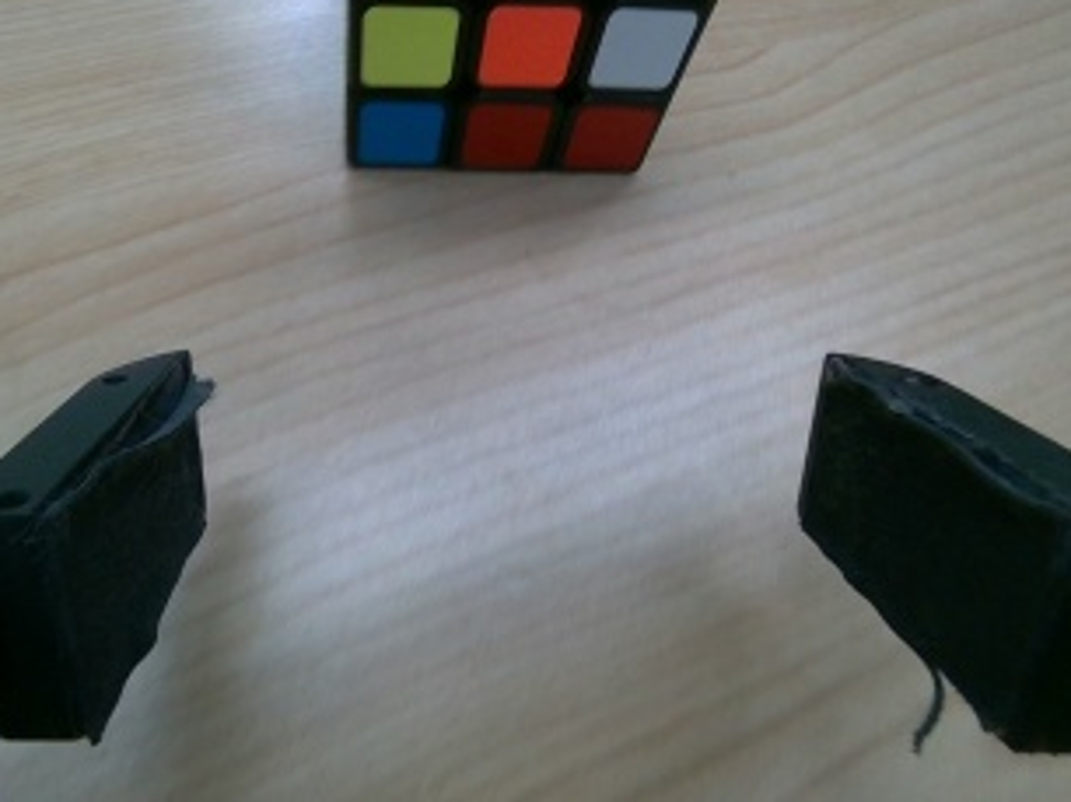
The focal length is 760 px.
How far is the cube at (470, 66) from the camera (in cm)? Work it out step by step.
True span: about 5.6 cm
Endpoints: (348, 66), (684, 66)
Span in the image = 684 - 348 = 336 px
Depth = focal length * true span / span in the image = 760 * 5.6 / 336 = 12.7 cm
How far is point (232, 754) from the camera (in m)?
0.097
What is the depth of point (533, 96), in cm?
13.1
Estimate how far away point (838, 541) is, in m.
0.087
